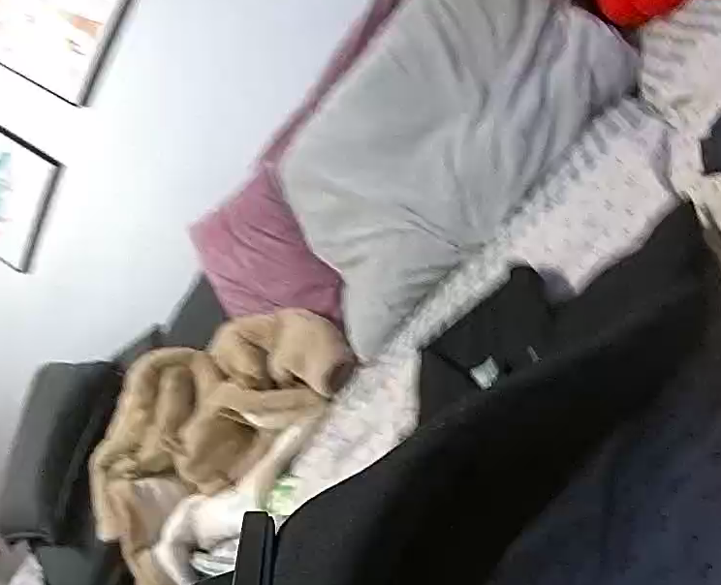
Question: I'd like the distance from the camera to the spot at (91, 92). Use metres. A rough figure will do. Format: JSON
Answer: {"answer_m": 1.6}

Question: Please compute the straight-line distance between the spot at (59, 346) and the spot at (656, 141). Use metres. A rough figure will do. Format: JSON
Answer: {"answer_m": 2.1}

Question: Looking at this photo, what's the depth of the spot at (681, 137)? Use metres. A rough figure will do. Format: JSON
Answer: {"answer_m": 0.6}

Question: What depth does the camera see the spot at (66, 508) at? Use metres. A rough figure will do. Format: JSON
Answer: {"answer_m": 1.5}

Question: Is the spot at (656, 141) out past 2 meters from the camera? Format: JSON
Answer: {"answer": false}

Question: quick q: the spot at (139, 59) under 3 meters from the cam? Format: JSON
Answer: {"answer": true}

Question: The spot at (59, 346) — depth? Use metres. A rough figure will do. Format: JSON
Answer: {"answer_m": 2.1}

